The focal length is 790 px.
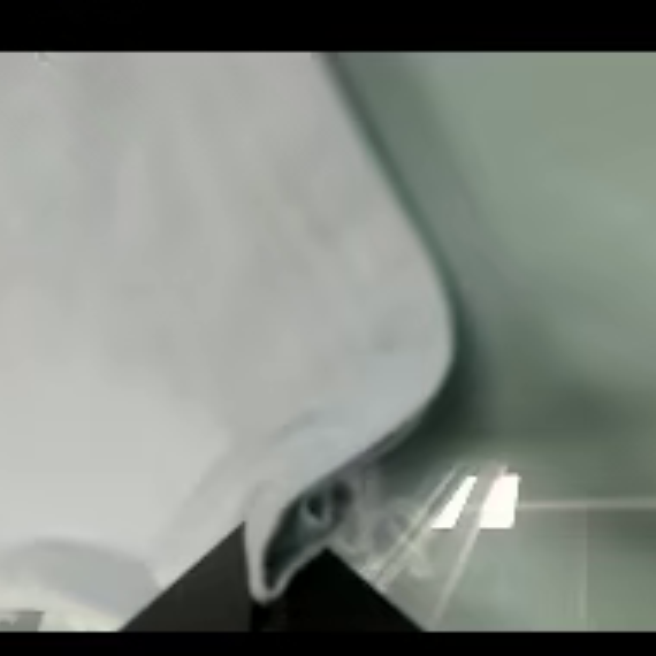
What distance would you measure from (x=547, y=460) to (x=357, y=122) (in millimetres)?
72

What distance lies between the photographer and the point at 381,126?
0.135 meters

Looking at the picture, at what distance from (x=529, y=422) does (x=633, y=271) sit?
0.037 meters

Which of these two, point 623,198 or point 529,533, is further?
point 529,533

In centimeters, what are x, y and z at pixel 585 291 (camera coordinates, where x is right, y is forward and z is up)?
(4.1, 13.0, 0.6)

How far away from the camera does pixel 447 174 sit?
133 millimetres

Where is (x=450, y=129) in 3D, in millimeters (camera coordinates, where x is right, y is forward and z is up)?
(19, 129, 31)

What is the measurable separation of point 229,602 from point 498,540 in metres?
0.062

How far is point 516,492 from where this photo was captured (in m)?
0.161

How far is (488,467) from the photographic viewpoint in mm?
161

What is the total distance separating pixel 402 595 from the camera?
0.650 ft

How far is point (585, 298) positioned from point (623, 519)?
4.6 cm

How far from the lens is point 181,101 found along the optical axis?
0.507 feet

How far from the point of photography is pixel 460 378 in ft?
0.501

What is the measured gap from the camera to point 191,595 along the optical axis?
14.0 cm

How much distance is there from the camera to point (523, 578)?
17.2cm

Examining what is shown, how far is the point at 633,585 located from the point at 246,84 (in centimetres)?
12.0

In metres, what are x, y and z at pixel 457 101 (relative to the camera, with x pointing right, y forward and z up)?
(0.020, 0.126, 0.034)

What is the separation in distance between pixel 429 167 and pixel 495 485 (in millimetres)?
67
